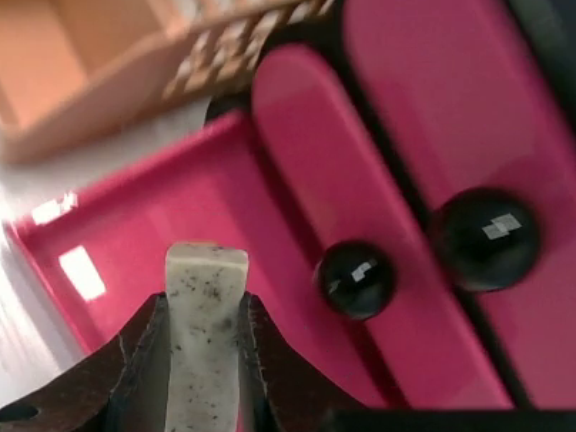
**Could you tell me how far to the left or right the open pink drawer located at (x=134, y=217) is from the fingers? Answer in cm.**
left: 3.8 cm

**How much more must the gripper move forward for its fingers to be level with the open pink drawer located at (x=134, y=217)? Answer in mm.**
97 mm

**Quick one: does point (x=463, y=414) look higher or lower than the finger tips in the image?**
lower

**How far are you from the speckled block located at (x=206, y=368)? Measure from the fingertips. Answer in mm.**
17 mm

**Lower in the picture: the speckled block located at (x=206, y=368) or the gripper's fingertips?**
the speckled block located at (x=206, y=368)

